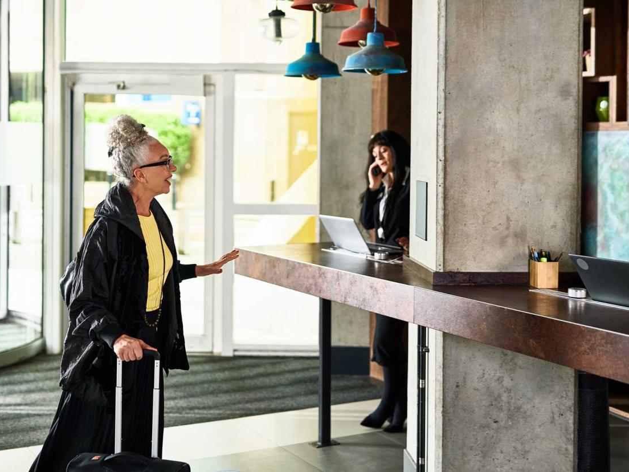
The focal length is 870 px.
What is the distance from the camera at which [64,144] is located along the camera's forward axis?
6.77 metres

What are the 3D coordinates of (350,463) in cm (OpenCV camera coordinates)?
(18, 114, 434)

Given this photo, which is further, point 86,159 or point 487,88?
point 86,159

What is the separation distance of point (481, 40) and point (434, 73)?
0.73ft

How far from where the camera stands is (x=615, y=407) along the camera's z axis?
5257mm

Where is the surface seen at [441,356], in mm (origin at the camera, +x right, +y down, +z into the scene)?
(502, 475, 3428)

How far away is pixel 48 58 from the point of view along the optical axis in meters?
6.69

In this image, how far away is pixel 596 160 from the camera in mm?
5263

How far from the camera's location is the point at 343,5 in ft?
11.9

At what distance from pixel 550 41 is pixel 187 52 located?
3904mm

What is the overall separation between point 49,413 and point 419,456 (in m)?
2.57

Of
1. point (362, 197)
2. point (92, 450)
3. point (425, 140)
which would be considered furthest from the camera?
point (362, 197)

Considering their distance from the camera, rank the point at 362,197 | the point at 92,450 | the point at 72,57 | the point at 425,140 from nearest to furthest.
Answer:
the point at 92,450
the point at 425,140
the point at 362,197
the point at 72,57

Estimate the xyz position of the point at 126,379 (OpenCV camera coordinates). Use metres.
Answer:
(-0.67, 0.51, 3.07)

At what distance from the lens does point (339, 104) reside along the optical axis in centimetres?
633

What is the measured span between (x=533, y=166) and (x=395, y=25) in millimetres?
2862

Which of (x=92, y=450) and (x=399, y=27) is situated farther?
(x=399, y=27)

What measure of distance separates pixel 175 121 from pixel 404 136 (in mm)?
1877

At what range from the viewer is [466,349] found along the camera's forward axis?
11.2 feet

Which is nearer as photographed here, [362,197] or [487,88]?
[487,88]

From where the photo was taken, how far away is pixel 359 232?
439cm

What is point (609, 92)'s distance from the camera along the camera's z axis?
17.3ft

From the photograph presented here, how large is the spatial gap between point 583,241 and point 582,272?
8.34 feet
